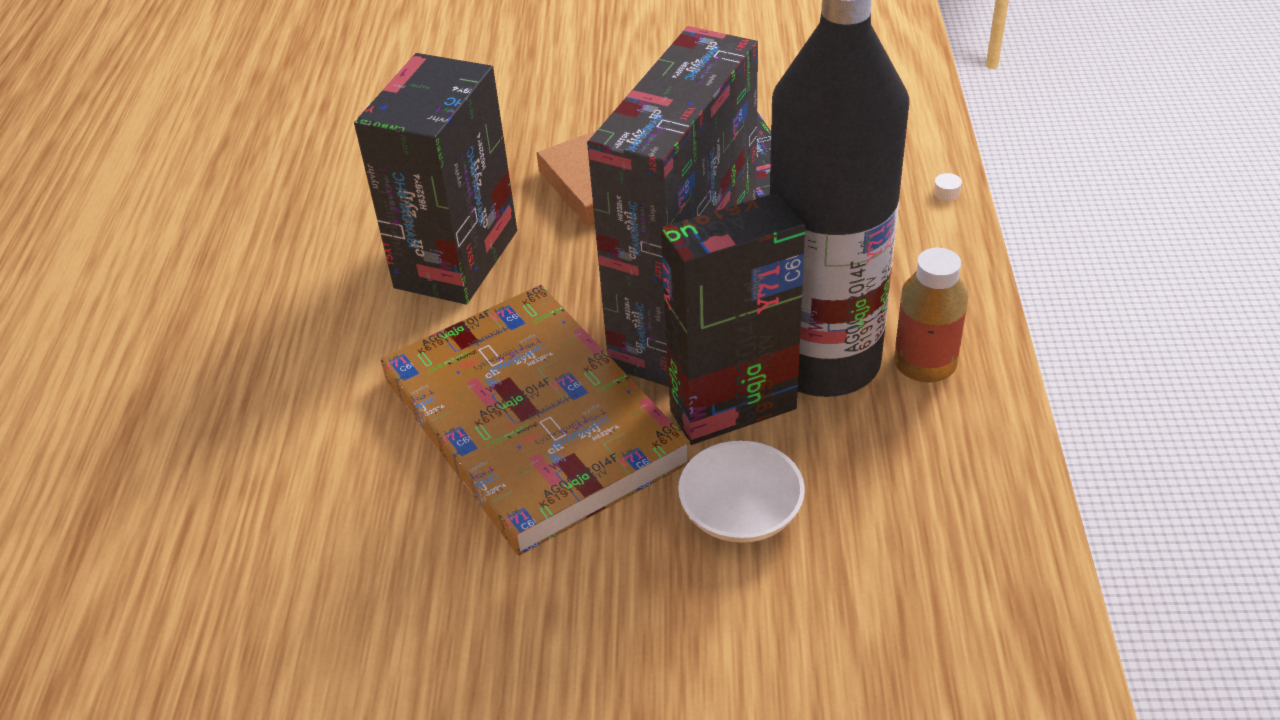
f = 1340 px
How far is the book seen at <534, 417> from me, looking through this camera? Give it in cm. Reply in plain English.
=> Its depth is about 96.2 cm.
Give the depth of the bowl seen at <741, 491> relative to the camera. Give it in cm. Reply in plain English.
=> Maybe 92.8 cm.
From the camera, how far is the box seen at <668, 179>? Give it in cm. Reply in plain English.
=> About 87.5 cm.
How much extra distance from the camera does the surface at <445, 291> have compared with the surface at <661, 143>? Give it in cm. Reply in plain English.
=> Approximately 21.2 cm.
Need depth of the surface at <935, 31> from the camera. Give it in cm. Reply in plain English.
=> About 134.4 cm.
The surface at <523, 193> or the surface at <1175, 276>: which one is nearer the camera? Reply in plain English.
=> The surface at <523, 193>, by the look of it.
